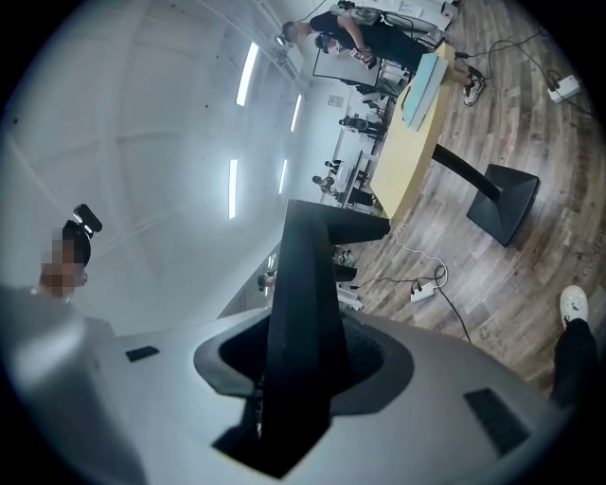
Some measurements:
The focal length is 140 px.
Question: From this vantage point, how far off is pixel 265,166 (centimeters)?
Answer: 414.9 centimeters

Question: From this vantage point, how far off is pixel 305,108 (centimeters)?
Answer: 425.1 centimeters

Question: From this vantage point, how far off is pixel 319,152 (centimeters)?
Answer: 498.3 centimeters

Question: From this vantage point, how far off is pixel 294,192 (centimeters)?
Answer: 605.6 centimeters

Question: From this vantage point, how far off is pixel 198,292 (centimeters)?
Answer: 320.0 centimeters

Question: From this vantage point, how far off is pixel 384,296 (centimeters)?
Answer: 144.2 centimeters

